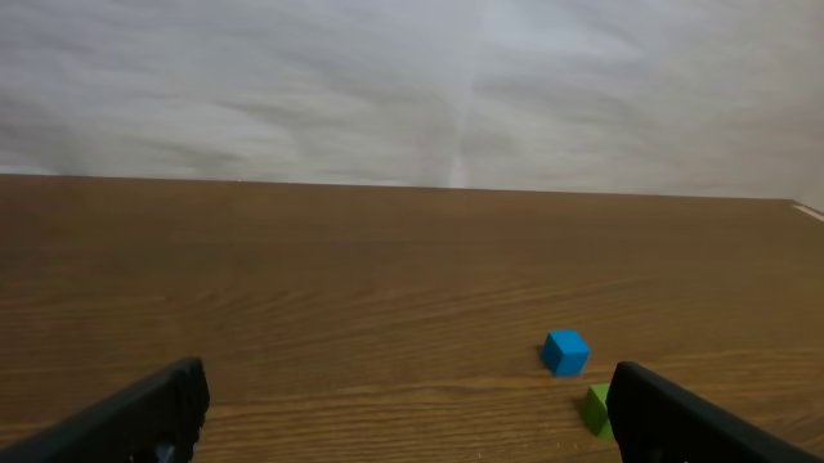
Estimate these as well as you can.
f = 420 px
camera view, up or down, to get the fingers pointed at the green cube
Reply in plain English.
=> In my own camera frame, to point at the green cube I have to go down.
how much further does the gripper need to advance to be level with the green cube
Reply in plain English.
=> The along-axis distance from the fingertips to the green cube works out to 156 millimetres.
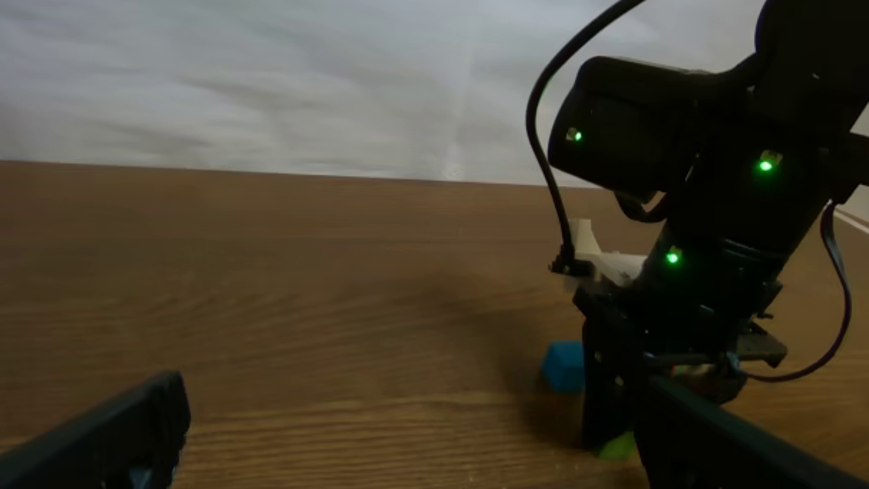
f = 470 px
how much further does the gripper need to advance to be level with the separate small blue plastic cube
Reply in plain English.
=> The along-axis distance from the fingertips to the separate small blue plastic cube works out to 204 millimetres.
